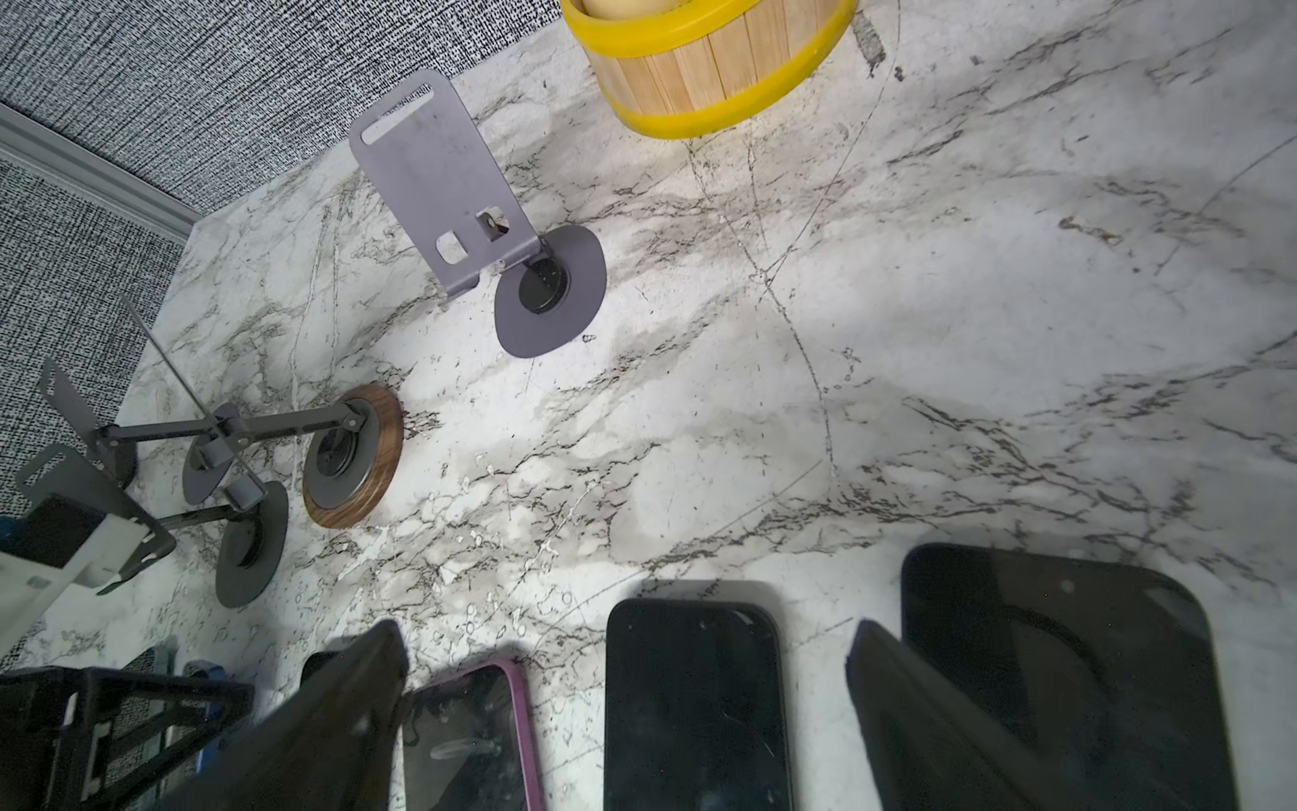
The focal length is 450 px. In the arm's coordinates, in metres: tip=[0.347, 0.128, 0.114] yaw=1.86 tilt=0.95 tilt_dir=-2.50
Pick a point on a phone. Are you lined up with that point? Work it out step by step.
Phone: at (696, 741)
Spot straight below the gripper: (741, 631)
Error right in the picture ≈ -0.020 m
Error up in the picture ≈ -0.036 m
Picture right, in the arm's axes = (cos(yaw), sin(yaw)) = (cos(1.86), sin(1.86)) = (-0.285, 0.958)
Picture up, in the arm's axes = (-sin(yaw), cos(yaw)) = (-0.958, -0.285)
Move = error right · picture right + error up · picture up = -0.020 · (-0.285, 0.958) + (-0.036) · (-0.958, -0.285) = (0.040, -0.009) m
New position = tip + move = (0.347, 0.128) + (0.040, -0.009) = (0.387, 0.119) m
Distance to move = √(0.040² + (-0.009)²) = 0.041 m
Lined up (within 0.02 m)? 0.041 ≥ 0.02, so no
